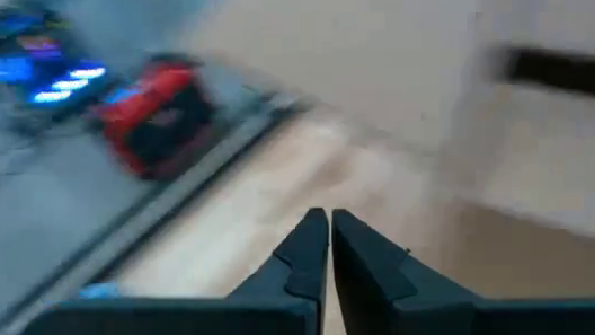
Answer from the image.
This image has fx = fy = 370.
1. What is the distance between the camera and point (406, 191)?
Approximately 43.0 centimeters
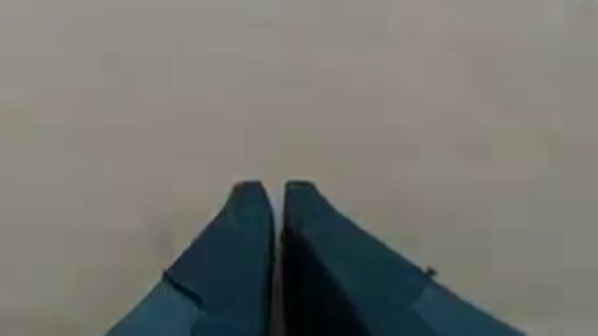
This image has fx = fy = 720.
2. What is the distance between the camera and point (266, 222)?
Approximately 9.4 centimeters
